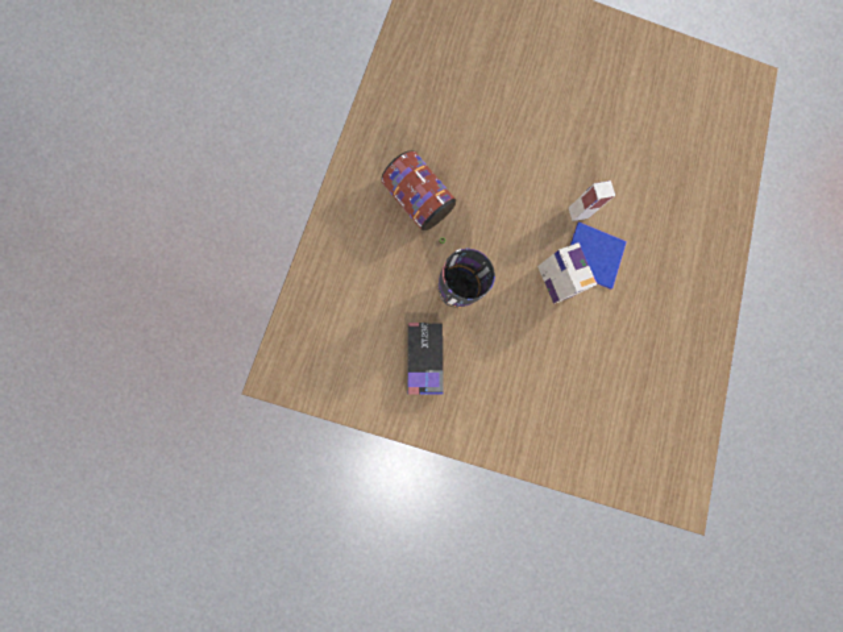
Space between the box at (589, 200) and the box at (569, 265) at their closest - 8.0 cm
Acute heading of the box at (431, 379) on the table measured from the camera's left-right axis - 90 degrees
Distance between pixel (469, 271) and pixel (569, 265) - 15.2 cm
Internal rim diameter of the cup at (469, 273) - 7.2 cm
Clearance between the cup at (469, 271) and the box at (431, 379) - 3.0 cm
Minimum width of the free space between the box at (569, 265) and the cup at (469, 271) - 11.8 cm
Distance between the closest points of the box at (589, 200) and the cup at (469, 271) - 21.6 cm
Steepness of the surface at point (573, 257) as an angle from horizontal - 0 degrees
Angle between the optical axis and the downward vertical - 12 degrees
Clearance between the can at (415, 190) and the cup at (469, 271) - 7.7 cm
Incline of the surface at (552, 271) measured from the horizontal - 90 degrees
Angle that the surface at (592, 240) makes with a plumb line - 90 degrees
